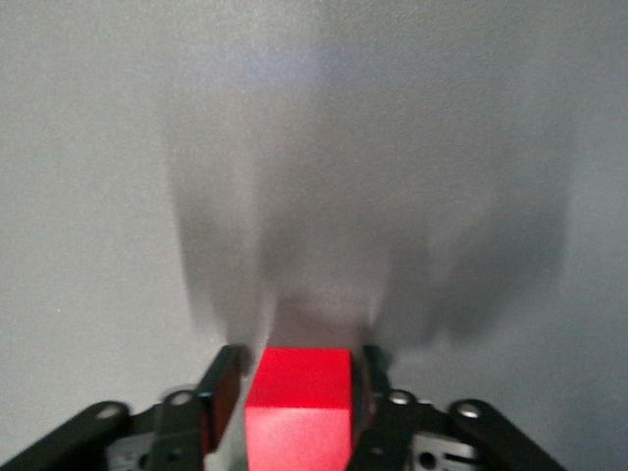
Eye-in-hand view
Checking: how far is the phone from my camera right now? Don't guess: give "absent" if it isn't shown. absent
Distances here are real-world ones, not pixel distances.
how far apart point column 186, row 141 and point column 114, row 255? 0.053 meters.
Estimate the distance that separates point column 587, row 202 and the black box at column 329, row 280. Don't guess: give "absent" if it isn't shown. absent
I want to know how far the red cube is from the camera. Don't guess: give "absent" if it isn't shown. 0.121 meters.
